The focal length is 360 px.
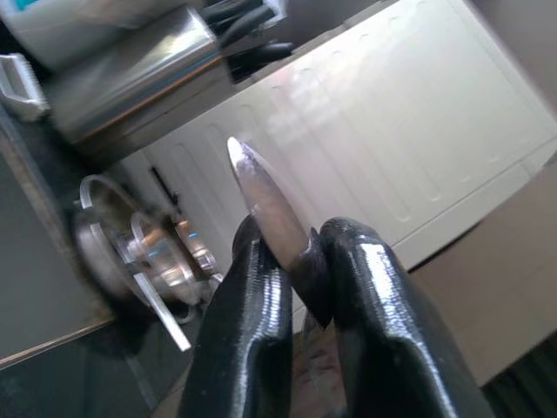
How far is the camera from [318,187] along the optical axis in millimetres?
757

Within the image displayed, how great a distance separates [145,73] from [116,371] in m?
0.351

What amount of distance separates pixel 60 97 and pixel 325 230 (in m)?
0.473

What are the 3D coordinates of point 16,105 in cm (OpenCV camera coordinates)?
(-27.1, -10.9, 36.0)

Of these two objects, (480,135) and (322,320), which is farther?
(480,135)

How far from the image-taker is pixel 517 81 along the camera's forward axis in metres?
0.838

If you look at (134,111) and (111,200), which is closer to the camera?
(111,200)

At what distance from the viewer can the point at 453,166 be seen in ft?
2.596

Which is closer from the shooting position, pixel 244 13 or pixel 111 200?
pixel 111 200

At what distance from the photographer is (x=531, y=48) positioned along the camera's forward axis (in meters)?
0.864

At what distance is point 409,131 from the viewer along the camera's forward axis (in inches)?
31.17

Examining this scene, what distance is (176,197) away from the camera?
0.731 meters

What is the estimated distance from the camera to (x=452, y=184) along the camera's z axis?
0.784m

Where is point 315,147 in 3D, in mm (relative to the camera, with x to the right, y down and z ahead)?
(79, -138, 770)

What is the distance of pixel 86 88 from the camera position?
43.7 cm

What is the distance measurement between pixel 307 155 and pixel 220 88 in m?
0.304

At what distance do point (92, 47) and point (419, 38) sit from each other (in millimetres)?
713

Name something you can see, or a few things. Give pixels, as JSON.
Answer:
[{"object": "steel handle", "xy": [265, 204]}]
